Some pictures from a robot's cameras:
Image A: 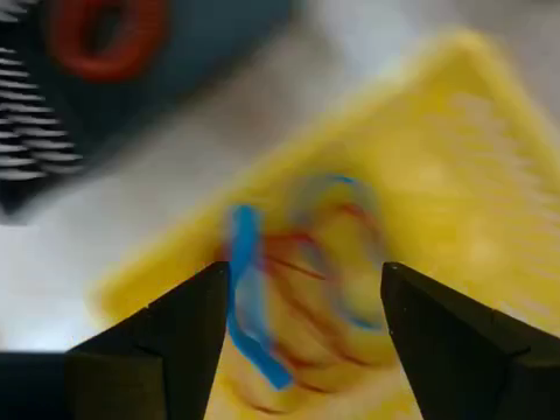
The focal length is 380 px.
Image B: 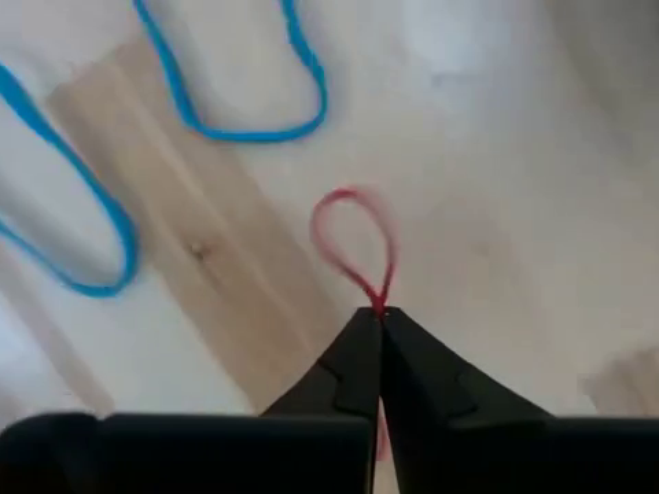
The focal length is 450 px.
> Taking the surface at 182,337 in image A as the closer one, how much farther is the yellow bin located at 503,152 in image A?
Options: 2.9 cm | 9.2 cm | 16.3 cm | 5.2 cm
9.2 cm
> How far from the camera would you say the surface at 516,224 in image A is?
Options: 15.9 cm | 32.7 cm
15.9 cm
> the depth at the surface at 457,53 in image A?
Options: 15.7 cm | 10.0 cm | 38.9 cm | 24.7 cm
15.7 cm
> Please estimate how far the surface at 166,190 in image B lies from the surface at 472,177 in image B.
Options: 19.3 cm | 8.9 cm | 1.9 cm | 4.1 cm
8.9 cm
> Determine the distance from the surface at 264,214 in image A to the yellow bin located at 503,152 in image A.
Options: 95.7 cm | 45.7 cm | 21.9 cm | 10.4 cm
10.4 cm
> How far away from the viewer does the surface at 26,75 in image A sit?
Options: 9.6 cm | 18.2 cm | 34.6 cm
18.2 cm
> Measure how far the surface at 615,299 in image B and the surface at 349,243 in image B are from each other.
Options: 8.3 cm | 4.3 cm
8.3 cm
